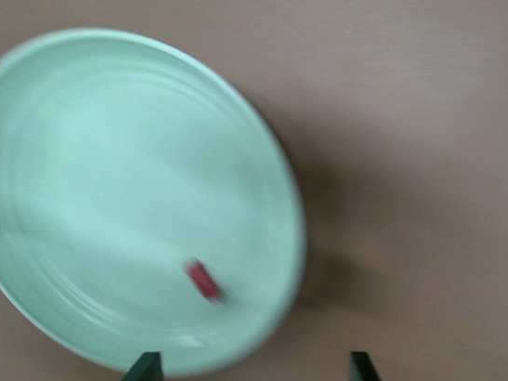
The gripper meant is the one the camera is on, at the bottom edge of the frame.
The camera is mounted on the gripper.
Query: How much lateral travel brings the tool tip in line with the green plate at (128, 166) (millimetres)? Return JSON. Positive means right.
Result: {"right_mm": -78}
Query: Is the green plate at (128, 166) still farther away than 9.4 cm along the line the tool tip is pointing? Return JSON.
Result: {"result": false}
